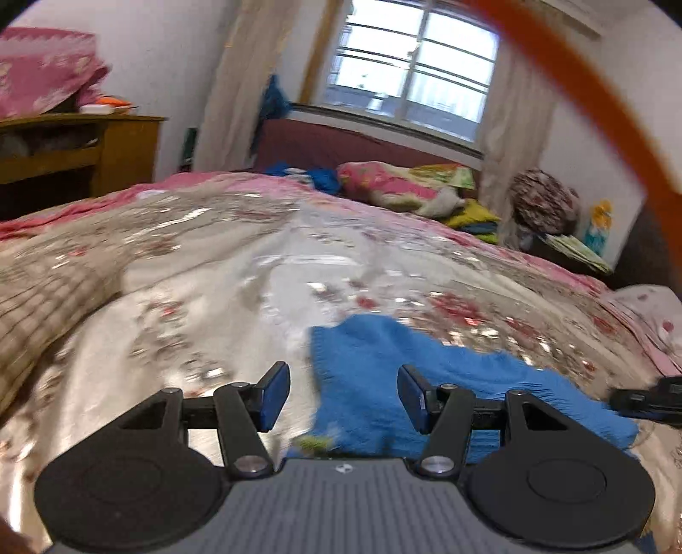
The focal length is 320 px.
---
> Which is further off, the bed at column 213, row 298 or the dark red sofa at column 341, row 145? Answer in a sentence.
Of the pair the bed at column 213, row 298 and the dark red sofa at column 341, row 145, the one farther out is the dark red sofa.
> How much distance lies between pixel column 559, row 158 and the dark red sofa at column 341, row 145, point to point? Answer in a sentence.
Taking depth into account, pixel column 559, row 158 and the dark red sofa at column 341, row 145 are 1.61 m apart.
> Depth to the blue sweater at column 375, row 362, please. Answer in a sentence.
In this image, the depth of the blue sweater at column 375, row 362 is roughly 0.23 m.
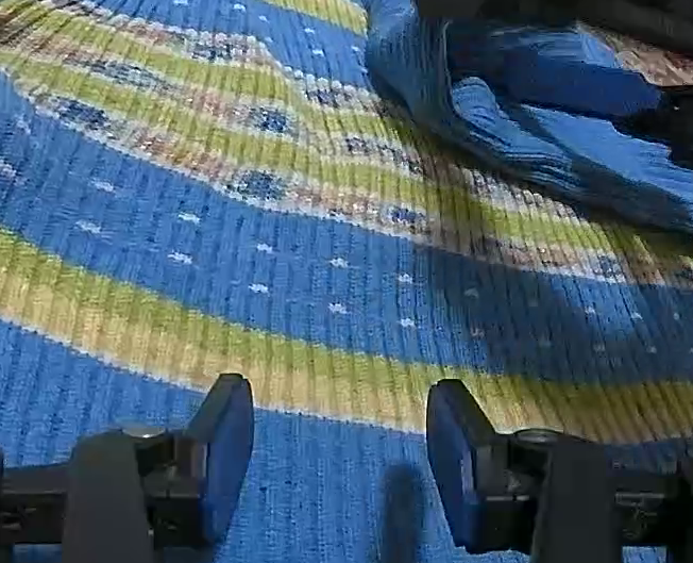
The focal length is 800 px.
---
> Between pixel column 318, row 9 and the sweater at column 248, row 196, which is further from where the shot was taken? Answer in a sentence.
Given the sweater at column 248, row 196 and pixel column 318, row 9, the farther one from the lens is pixel column 318, row 9.
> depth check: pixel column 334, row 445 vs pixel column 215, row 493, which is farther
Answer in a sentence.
Between pixel column 334, row 445 and pixel column 215, row 493, the greater distance from the camera belongs to pixel column 334, row 445.
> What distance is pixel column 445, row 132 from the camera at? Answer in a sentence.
Measured from the camera, pixel column 445, row 132 is 0.26 m away.
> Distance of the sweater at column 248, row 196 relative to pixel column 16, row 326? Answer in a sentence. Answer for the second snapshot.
In the real scene, pixel column 16, row 326 and the sweater at column 248, row 196 are separated by 0.08 m, point to point.
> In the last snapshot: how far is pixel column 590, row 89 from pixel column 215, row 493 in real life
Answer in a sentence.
The direct distance between pixel column 215, row 493 and pixel column 590, row 89 works out to 0.18 m.
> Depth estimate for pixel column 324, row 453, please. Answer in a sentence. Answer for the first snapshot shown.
Pixel column 324, row 453 sits 0.16 m from the camera.
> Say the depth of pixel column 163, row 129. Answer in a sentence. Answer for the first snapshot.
Pixel column 163, row 129 appears at a camera distance of 1.69 m.
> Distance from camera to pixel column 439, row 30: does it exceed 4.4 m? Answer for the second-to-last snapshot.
no
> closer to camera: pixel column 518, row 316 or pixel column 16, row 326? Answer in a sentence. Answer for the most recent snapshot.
Between pixel column 16, row 326 and pixel column 518, row 316, the nearer to the camera turns out to be pixel column 16, row 326.
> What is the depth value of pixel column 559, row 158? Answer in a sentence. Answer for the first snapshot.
Pixel column 559, row 158 appears at a camera distance of 1.79 m.
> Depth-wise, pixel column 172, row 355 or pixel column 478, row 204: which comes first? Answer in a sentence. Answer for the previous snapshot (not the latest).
Between pixel column 172, row 355 and pixel column 478, row 204, the one closer to the camera is pixel column 172, row 355.
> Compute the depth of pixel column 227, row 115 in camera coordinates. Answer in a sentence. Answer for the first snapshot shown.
The distance between the lens and pixel column 227, row 115 is 1.84 m.
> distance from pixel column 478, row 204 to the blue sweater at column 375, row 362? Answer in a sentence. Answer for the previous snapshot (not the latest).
Measured point to point, pixel column 478, row 204 and the blue sweater at column 375, row 362 are 1.88 m apart.
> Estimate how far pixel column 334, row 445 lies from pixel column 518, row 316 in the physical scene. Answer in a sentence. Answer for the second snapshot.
From pixel column 518, row 316 to pixel column 334, row 445 it is 0.08 m.
